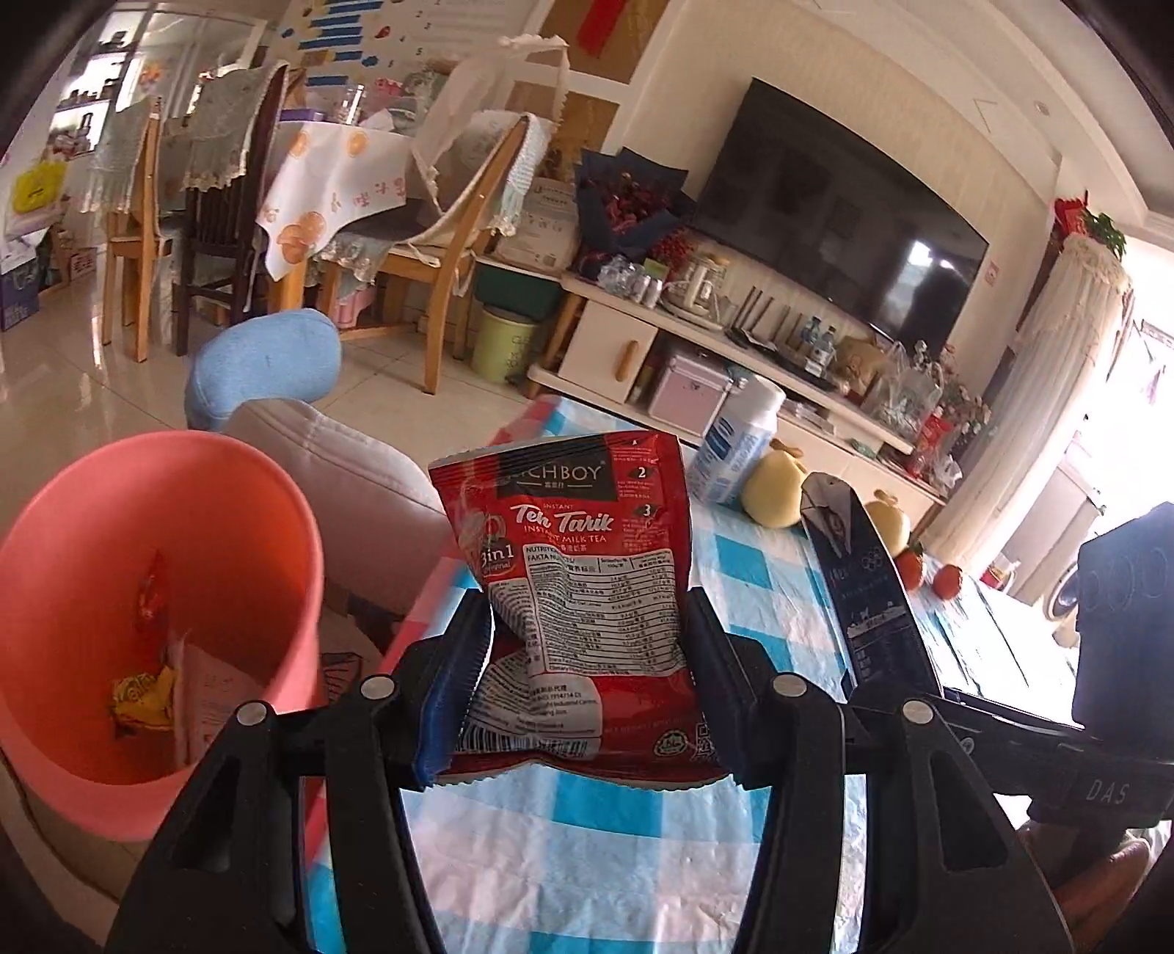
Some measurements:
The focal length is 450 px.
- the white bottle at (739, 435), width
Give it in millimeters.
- The breadth of the white bottle at (739, 435) is about 59mm.
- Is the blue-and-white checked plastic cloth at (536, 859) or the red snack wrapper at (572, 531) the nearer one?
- Weighing the blue-and-white checked plastic cloth at (536, 859) against the red snack wrapper at (572, 531) for camera distance, the nearer is the red snack wrapper.
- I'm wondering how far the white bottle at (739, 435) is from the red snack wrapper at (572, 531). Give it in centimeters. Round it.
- In the real scene, the red snack wrapper at (572, 531) and the white bottle at (739, 435) are separated by 34cm, point to point.
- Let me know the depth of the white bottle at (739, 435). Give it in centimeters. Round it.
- From the viewpoint of this photo, the white bottle at (739, 435) is 42cm away.
